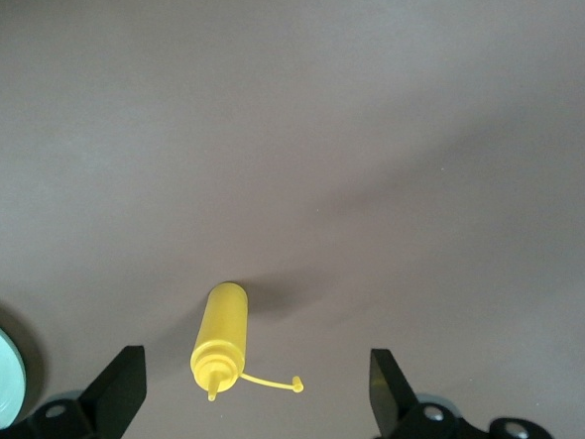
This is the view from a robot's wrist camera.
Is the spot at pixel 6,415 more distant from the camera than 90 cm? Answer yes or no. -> no
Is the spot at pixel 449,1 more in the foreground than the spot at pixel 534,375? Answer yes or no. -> yes
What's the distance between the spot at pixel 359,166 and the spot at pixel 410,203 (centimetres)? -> 8.0 cm
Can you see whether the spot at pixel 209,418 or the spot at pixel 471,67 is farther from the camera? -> the spot at pixel 209,418
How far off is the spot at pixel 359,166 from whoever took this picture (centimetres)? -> 44.7 cm
